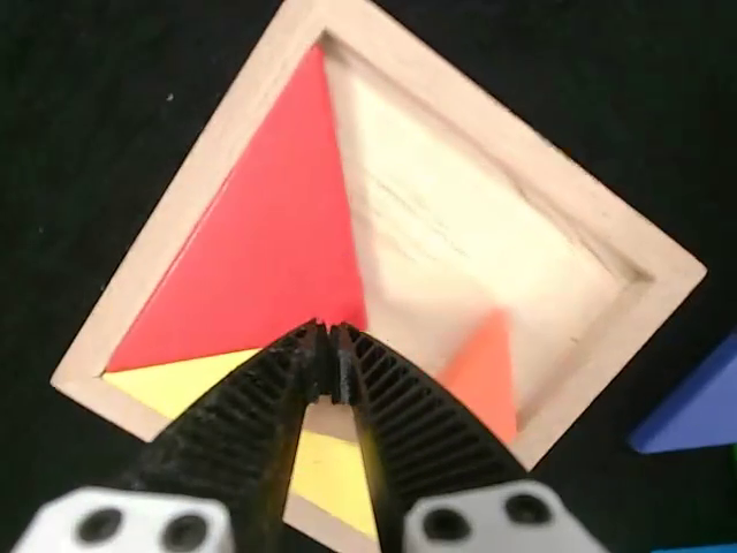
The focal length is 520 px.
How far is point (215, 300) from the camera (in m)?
0.130
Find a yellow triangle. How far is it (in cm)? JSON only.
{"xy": [174, 381], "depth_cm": 13.6}
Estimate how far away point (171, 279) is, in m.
0.128
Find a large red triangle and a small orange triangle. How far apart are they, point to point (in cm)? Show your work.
Large red triangle: at (259, 265), depth ~ 12.9 cm
Small orange triangle: at (484, 369), depth ~ 13.7 cm
Gap across the image ~ 6.4 cm
Depth gap = 13.7 - 12.9 = 0.8 cm
Total distance = sqrt(gap across the image**2 + depth gap**2) = sqrt(6.4**2 + 0.8**2) = 6.4 cm
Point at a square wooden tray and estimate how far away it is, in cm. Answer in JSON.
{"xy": [205, 186], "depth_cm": 12.3}
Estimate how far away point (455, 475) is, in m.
0.084
